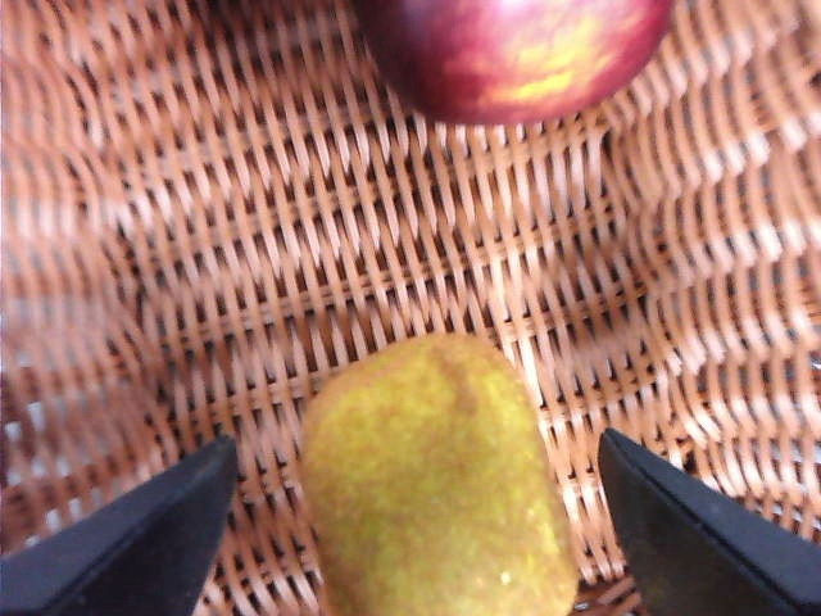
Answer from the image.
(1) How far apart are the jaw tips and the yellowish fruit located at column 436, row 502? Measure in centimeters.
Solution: The gap is 1.7 centimeters.
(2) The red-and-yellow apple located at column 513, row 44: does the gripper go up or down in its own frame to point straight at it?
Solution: Go up.
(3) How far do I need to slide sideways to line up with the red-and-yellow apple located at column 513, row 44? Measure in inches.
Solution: About 0.6 inches right.
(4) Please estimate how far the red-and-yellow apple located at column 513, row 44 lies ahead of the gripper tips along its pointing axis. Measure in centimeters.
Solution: About 1.0 centimeters.
